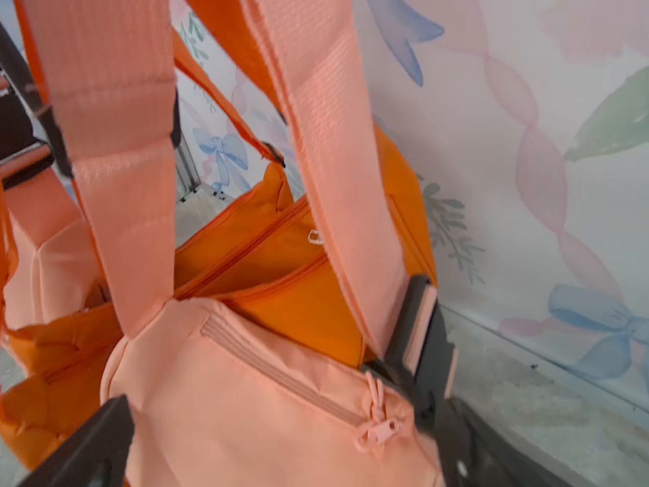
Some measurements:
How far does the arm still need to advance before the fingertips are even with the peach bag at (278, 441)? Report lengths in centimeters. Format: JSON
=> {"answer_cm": 10.6}
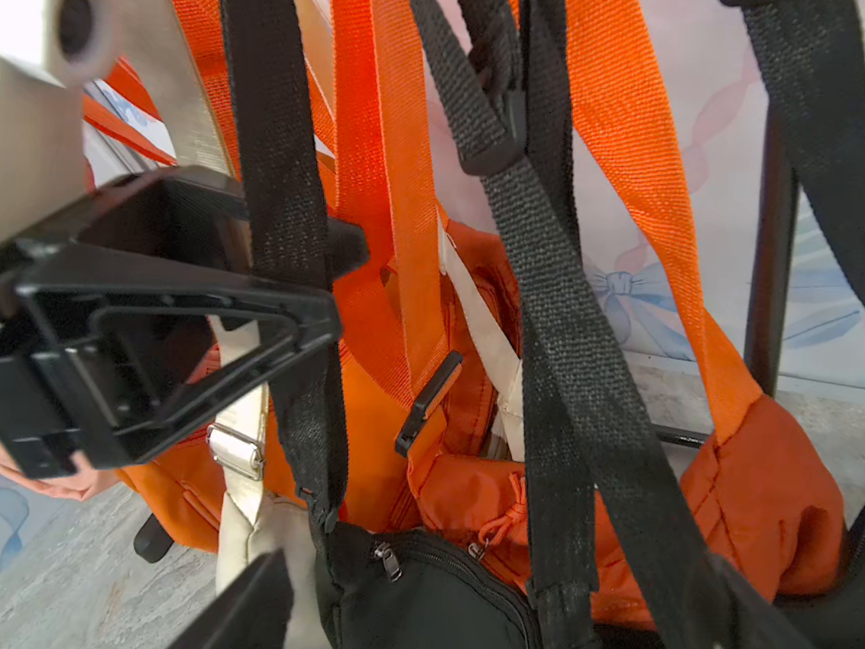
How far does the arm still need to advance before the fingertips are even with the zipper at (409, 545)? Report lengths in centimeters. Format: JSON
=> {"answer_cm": 17.0}
